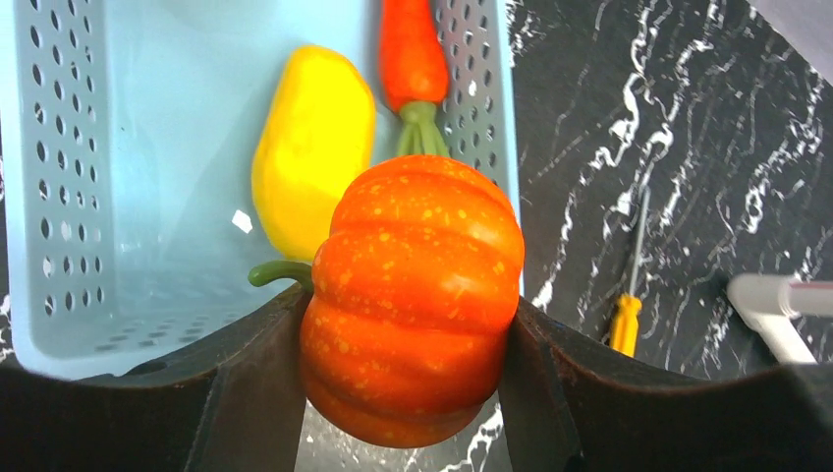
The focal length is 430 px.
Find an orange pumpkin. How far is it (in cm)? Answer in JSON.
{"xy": [414, 294], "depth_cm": 9.3}
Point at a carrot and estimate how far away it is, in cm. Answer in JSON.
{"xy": [414, 53], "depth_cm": 25.0}
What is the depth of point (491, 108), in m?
0.224
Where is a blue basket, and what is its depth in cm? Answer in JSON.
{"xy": [98, 147], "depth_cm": 21.3}
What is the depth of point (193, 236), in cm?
23.9
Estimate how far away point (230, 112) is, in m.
0.247
